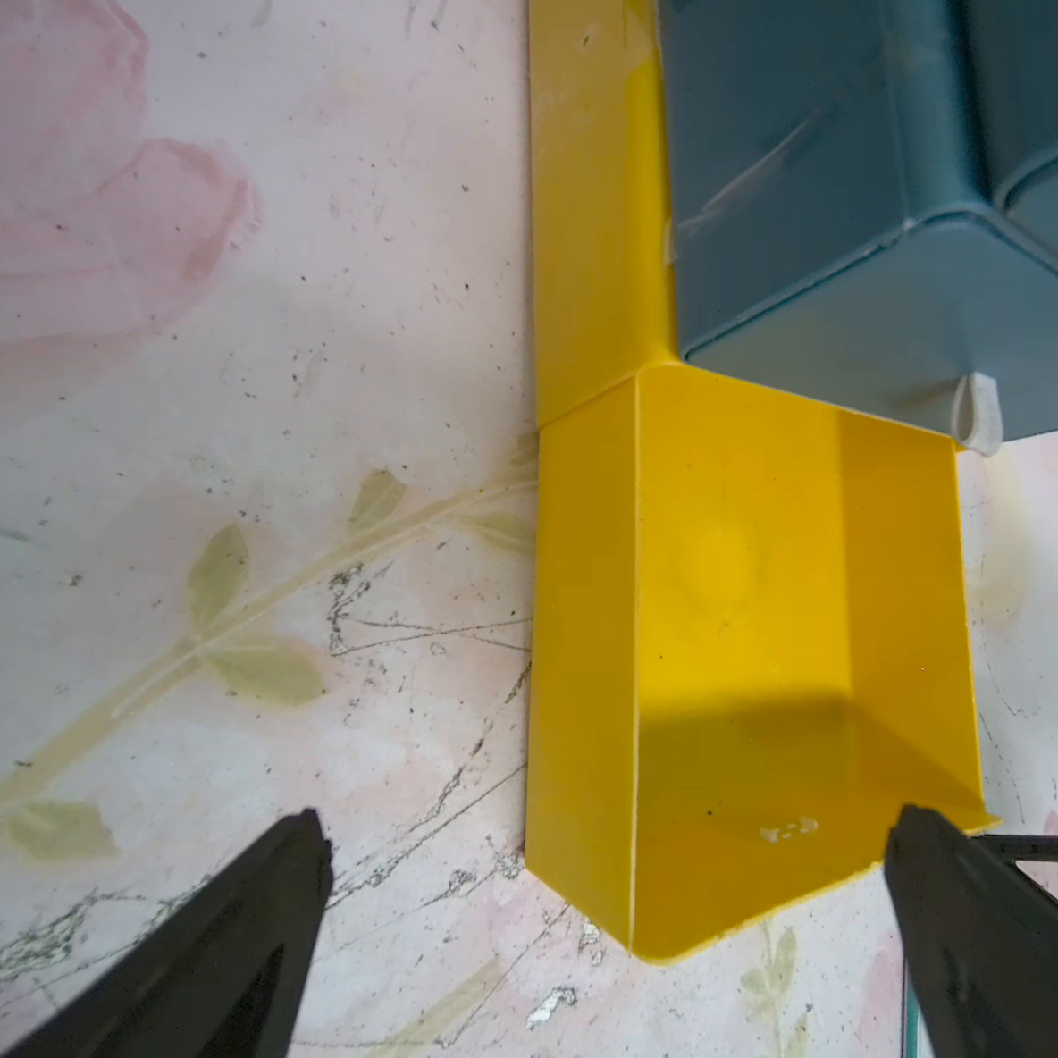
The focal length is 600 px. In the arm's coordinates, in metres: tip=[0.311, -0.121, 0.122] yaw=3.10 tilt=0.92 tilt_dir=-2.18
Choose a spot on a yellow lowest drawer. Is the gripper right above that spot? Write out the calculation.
Yellow lowest drawer: pixel (755, 668)
Where the gripper would land: (403, 773)
Offset right in the picture ≈ 0.148 m
Offset up in the picture ≈ 0.029 m
Picture right, in the arm's axes = (cos(yaw), sin(yaw)) = (cos(3.10), sin(3.10)) = (-0.999, 0.042)
Picture up, in the arm's axes = (-sin(yaw), cos(yaw)) = (-0.042, -0.999)
Move = offset right × picture right + offset up × picture up = 0.148 × (-0.999, 0.042) + 0.029 × (-0.042, -0.999) = (-0.149, -0.023) m
Target = tip + move = (0.311, -0.121) + (-0.149, -0.023) = (0.162, -0.144) m
Distance to move = √((-0.149)² + (-0.023)²) = 0.151 m
Lined up (within 0.02 m)? 0.151 ≥ 0.02, so no
